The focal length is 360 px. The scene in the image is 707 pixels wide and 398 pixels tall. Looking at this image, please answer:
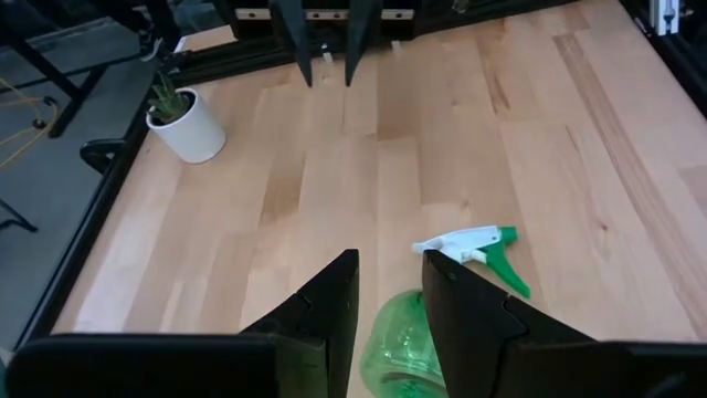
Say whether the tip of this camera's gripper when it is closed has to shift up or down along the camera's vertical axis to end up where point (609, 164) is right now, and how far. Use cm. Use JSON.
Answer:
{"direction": "up", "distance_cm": 5.6}

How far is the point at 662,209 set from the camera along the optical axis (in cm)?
30.9

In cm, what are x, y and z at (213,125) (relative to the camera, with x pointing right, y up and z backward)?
(-19.7, 10.6, -49.1)

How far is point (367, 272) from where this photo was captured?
1.141ft

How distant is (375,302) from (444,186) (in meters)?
0.14

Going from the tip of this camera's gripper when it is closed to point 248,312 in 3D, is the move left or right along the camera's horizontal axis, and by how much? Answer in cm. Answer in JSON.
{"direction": "left", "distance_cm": 11.9}

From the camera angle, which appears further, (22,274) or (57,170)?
(57,170)

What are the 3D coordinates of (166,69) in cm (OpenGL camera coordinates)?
(-34.5, 24.1, -64.2)

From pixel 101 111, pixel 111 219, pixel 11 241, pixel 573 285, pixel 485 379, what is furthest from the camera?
pixel 101 111

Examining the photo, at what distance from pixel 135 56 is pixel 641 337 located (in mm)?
3267

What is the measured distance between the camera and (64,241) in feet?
5.80

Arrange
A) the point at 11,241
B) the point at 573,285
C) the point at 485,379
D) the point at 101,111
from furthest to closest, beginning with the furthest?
the point at 101,111 > the point at 11,241 > the point at 573,285 > the point at 485,379

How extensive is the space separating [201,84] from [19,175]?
2.42 metres

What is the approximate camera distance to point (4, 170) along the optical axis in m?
2.27

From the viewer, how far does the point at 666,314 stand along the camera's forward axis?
267 millimetres

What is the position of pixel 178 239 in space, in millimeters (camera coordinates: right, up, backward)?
(-218, -45, -435)

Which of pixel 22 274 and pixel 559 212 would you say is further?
pixel 22 274

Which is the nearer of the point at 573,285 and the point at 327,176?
the point at 573,285

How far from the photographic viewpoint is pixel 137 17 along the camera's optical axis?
7.559ft

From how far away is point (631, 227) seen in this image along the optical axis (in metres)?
0.31

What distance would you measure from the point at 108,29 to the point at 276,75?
351.2cm

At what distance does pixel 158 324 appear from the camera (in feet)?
1.23

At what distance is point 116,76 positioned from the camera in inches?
102.62

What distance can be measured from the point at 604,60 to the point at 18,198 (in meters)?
2.81

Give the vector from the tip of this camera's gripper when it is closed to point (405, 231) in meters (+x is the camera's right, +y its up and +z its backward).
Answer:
(0.039, -0.010, -0.252)

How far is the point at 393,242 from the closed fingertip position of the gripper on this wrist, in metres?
0.25

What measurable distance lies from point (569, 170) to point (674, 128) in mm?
110
